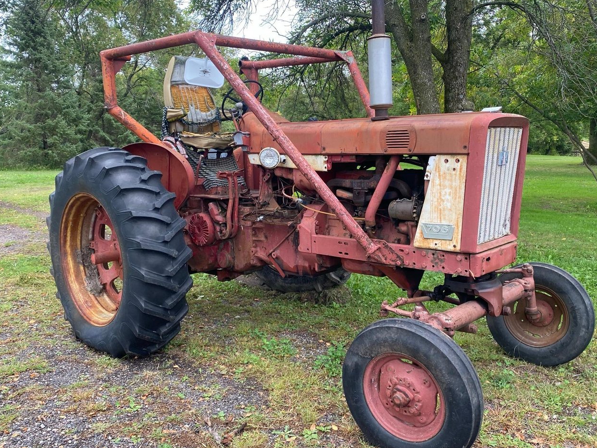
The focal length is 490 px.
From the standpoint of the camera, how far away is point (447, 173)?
2.65m

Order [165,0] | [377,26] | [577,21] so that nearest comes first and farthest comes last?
[377,26]
[577,21]
[165,0]

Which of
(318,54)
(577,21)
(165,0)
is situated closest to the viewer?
(318,54)

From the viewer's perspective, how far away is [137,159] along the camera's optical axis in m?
3.56

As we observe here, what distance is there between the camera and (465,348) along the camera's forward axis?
11.9 feet

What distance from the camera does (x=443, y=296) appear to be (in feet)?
10.3

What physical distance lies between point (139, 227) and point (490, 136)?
2.21 m

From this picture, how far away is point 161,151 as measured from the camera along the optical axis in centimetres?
397

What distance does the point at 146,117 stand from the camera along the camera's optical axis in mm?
26254

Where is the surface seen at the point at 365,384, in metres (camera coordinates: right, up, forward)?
(0.35, -0.83, 2.52)

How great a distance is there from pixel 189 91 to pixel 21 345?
2411mm

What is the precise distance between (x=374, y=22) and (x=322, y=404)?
2274 mm

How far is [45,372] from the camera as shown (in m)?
3.26

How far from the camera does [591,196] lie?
12.9 meters

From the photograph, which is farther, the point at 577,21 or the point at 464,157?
the point at 577,21

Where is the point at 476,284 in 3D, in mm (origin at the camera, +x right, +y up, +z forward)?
(1049, -354, 2856)

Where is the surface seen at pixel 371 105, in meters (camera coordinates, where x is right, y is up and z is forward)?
(0.46, 0.74, 3.03)

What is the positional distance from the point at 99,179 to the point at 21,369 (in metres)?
1.35

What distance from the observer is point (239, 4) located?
315 inches

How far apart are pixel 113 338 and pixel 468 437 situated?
2.34 metres

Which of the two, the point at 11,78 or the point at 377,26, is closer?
the point at 377,26

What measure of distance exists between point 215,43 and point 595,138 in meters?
18.6

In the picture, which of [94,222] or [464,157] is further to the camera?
[94,222]
